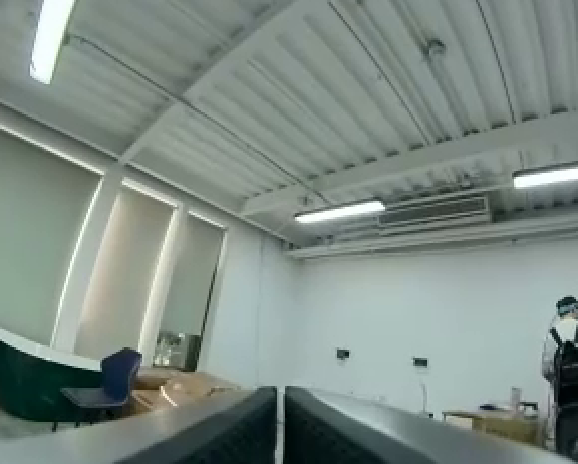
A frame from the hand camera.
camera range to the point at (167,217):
3.9m
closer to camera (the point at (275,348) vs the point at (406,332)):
The point at (406,332)
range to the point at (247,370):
4.4m
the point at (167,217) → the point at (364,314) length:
3.1m
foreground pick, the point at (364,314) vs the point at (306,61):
The point at (306,61)
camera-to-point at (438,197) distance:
3.1m
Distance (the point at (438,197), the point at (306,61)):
2.0m
